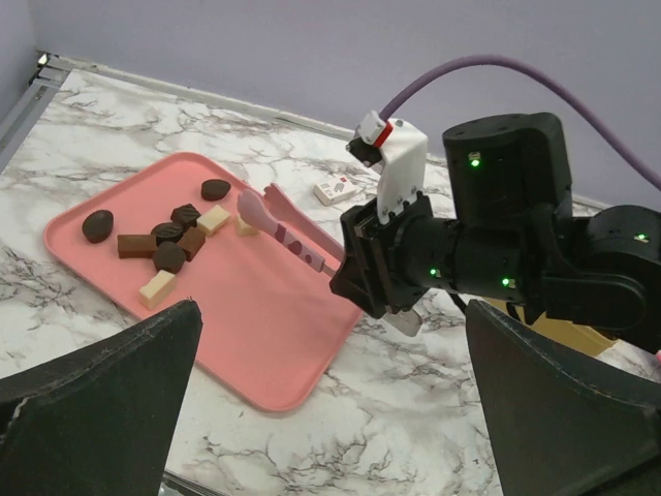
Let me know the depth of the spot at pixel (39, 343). About 389 mm.
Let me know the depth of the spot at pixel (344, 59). About 675 mm.
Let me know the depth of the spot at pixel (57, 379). About 84 mm.
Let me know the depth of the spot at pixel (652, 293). About 236 mm.
